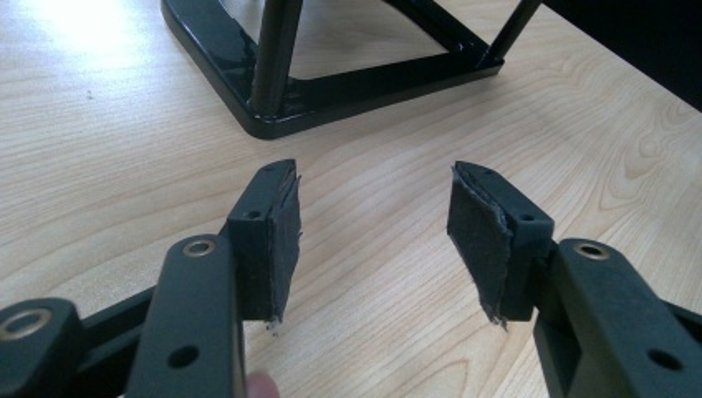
Which has the lower depth value, the wooden table at pixel x=125, y=166 or the spot at pixel x=146, y=65?
Answer: The wooden table at pixel x=125, y=166.
Any idea how far the shoe rack at pixel x=274, y=100 is from the wooden table at pixel x=125, y=166? A rough figure will do.
Answer: Approx. 8 centimeters.
does the camera sit more than 40 centimeters from the shoe rack at pixel x=274, y=100
Answer: No.
